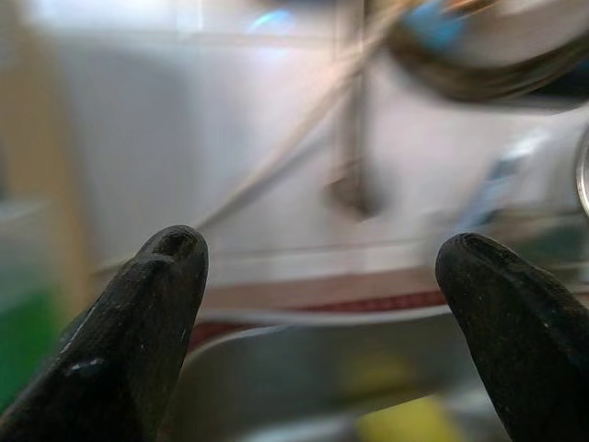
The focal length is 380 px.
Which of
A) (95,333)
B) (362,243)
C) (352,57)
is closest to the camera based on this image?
(95,333)

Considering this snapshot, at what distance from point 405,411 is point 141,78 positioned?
0.456 m

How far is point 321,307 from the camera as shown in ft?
1.329

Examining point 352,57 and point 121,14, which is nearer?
point 121,14

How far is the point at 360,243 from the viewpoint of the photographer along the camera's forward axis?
0.468m

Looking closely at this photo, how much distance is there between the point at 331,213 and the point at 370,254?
0.079m

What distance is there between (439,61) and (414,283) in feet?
0.822

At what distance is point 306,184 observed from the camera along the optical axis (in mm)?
427

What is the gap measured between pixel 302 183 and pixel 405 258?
173 mm

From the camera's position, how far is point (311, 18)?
0.381 m

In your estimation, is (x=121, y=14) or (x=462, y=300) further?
(x=121, y=14)

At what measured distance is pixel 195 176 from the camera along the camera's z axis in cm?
39.8

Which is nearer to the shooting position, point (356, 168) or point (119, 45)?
point (119, 45)

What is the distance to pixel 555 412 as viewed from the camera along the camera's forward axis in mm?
62

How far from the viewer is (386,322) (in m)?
0.400

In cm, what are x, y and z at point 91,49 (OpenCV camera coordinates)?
(-19.3, -16.0, 34.6)

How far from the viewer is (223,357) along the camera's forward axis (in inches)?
14.13

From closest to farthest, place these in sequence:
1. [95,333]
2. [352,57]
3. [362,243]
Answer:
[95,333], [352,57], [362,243]

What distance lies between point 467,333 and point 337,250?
37.4 centimetres

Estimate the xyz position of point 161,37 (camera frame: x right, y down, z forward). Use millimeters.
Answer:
(-132, -177, 358)

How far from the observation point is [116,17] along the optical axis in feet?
1.134

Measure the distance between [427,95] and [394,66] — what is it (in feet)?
0.178

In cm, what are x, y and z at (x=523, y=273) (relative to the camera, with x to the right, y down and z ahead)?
(4.6, 1.1, 7.5)
